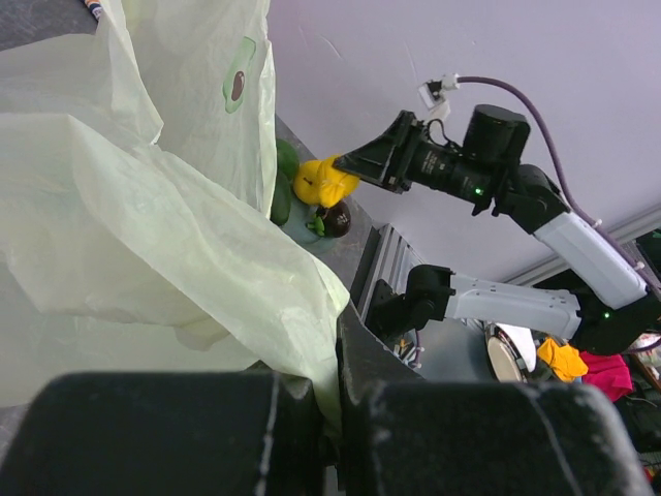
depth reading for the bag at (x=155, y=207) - 9.2 cm
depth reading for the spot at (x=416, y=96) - 78.0 cm
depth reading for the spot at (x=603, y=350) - 58.8 cm
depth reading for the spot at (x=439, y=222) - 93.2 cm
